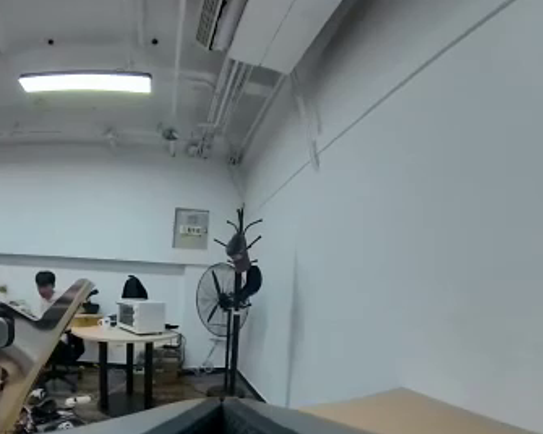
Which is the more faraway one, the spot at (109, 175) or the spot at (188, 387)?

The spot at (109, 175)

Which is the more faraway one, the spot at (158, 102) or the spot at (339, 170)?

The spot at (158, 102)

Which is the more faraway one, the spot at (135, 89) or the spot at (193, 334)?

The spot at (193, 334)

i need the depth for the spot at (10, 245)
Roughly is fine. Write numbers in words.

Two hundred twenty centimetres

